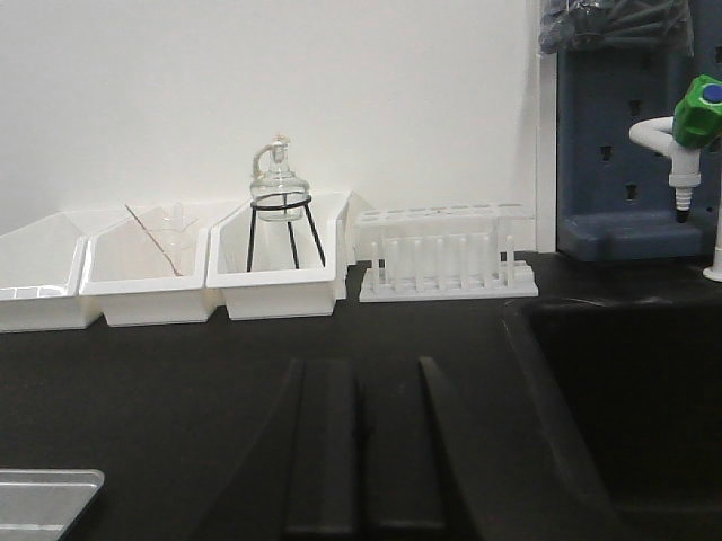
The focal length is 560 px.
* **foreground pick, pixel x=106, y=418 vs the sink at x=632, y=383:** pixel x=106, y=418
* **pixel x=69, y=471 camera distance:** 16 inches
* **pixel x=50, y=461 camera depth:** 18 inches
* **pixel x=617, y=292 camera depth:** 26 inches
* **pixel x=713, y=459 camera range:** 26 inches
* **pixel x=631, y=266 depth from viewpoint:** 29 inches
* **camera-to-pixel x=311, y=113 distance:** 32 inches
